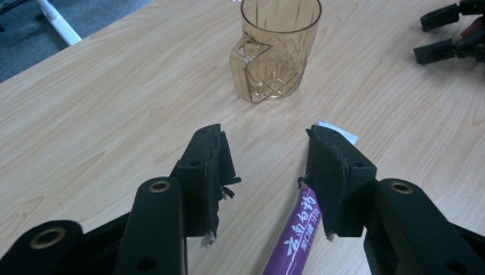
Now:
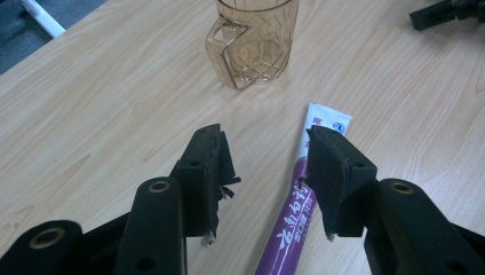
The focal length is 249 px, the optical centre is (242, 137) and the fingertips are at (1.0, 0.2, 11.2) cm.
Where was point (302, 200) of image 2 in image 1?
[310, 210]
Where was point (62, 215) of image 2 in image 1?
[71, 209]
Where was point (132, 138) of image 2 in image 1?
[146, 139]
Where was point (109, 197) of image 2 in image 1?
[120, 194]
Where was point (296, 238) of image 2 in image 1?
[303, 247]
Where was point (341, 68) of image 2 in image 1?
[349, 92]
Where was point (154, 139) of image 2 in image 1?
[169, 142]
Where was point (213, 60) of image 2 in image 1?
[234, 73]
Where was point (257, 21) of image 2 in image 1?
[275, 41]
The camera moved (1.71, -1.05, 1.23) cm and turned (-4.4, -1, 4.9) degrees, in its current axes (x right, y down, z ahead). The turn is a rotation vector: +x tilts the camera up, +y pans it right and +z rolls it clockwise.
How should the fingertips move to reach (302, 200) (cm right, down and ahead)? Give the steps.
Match in image 1: (310, 210)
Lens distortion: small
With the camera's turn undone = (310, 210) rotated by (4.4, 1, -4.9) degrees = (319, 184)
Shift in x = 319 - 302 = 17 px
Pixels from centre = 319 - 242 = 77 px
Depth = (focal length × move right - pixels from centre × move ahead) / shift = (249 × 1.71 - 77 × 1.23) / 17 = (425.79 - 94.71) / 17 = 331.08 / 17 = 19.5 cm
Right of the camera = (x - centre x) × depth / focal length = (302 - 242) × 19.5 / 249 = 4.7 cm
Down from the camera = (y - centre y) × depth / focal length = (200 - 137) × 19.5 / 249 = 4.9 cm
From the fingertips = (right, down, depth) - fingertips = (4.7, 4.9, 19.5) - (1.0, 0.2, 11.2) = (3.7, 4.7, 8.3) cm
Would closing now pinch that exact spot? no
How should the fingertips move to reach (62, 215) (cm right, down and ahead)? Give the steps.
Match in image 1: (71, 209)
Lens distortion: small
With the camera's turn undone = (71, 209) rotated by (4.4, 1, -4.9) degrees = (87, 202)
Shift in x = 87 - 62 = 25 px
Pixels from centre = 87 - 242 = -155 px
Depth = (focal length × move right - pixels from centre × move ahead) / shift = (249 × 1.71 - (-155) × 1.23) / 25 = (425.79 - (-190.65)) / 25 = 616.44 / 25 = 24.7 cm
Right of the camera ≈ -18.1 cm
Down from the camera ≈ 7.8 cm
From the fingertips = (right, down, depth) - fingertips = (-18.1, 7.8, 24.7) - (1.0, 0.2, 11.2) = (-19.1, 7.6, 13.5) cm
Would closing now pinch that exact spot? no
